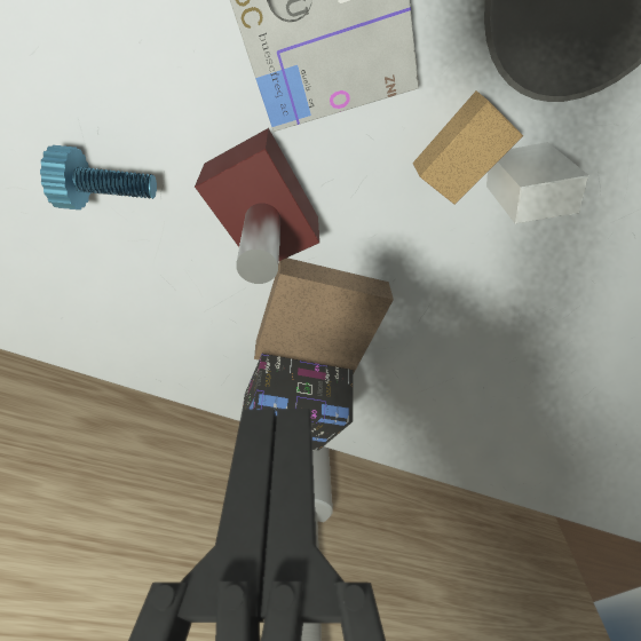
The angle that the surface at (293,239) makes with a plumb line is 90°.
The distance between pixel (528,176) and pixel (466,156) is 3.9 centimetres.
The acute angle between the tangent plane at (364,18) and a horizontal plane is 0°.
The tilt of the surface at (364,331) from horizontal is 0°.
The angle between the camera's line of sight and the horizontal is 48°.
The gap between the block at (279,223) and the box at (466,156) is 7.6 centimetres.
